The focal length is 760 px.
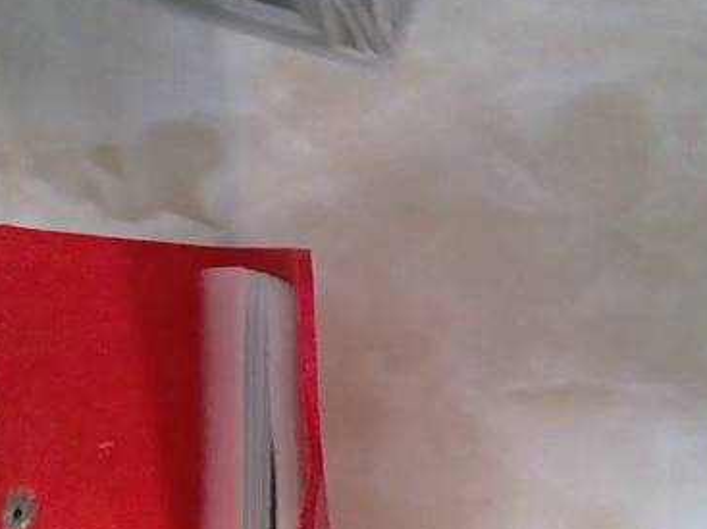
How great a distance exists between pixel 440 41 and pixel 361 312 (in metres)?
0.062

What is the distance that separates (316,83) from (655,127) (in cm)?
7.4

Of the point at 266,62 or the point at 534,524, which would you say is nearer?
the point at 534,524

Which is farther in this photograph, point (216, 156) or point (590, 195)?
point (216, 156)

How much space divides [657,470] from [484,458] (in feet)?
0.114

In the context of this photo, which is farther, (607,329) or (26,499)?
(607,329)

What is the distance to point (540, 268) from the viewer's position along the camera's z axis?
0.537ft

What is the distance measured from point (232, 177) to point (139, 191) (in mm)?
27

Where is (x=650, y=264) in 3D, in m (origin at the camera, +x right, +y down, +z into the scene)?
(0.059, 0.000, 0.157)

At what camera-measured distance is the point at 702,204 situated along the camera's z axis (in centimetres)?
15.4

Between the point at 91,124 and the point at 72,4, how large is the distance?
0.109 ft

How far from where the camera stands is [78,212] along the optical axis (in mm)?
203

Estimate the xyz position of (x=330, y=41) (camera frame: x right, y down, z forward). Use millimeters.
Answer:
(-6, -51, 178)

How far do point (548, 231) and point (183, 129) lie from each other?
93 mm

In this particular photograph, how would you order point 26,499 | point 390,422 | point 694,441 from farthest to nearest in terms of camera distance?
point 390,422
point 694,441
point 26,499

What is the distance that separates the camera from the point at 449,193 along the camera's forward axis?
6.71 inches

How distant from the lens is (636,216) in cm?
15.8

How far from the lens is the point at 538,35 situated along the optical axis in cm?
16.6

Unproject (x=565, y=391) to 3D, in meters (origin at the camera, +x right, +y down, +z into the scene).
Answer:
(0.044, 0.027, 0.161)

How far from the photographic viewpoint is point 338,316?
177 mm

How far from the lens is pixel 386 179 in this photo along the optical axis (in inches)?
6.89

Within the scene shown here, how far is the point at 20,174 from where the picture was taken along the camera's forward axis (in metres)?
0.210

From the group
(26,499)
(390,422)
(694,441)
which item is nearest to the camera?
(26,499)
